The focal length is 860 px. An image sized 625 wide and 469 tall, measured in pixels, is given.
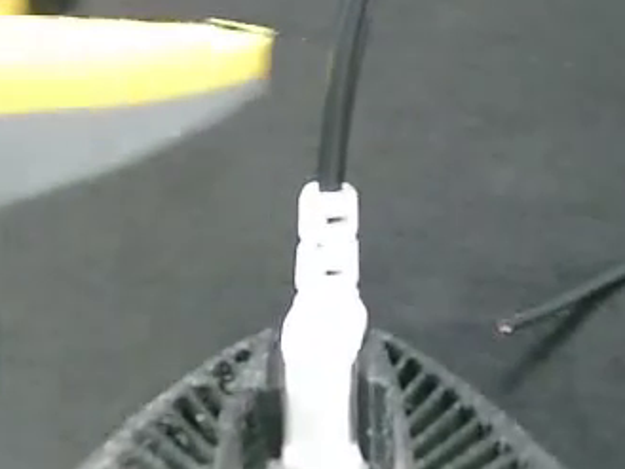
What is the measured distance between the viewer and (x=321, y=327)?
0.413 ft

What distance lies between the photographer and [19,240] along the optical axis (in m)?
0.300

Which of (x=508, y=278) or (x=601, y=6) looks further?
(x=601, y=6)

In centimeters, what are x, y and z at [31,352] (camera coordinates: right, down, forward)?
(-8.8, 3.7, 27.9)

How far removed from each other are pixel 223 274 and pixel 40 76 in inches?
6.38

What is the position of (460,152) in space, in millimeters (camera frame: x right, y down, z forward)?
(52, -29, 299)

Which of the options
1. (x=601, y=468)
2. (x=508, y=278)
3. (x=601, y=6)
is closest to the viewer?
(x=601, y=468)

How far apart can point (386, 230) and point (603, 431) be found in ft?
0.308

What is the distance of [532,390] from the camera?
0.255m

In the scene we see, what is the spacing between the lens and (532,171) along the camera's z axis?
11.53 inches

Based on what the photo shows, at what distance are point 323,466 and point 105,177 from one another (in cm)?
20.8

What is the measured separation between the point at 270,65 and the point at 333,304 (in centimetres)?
21.4

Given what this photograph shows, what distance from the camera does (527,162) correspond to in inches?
11.60

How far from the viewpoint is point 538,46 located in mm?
320

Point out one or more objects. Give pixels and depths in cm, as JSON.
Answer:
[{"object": "white two-prong plug", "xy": [321, 411], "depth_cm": 12.3}]

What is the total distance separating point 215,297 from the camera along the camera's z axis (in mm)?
282

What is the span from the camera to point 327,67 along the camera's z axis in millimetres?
324

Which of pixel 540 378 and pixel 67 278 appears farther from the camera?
pixel 67 278
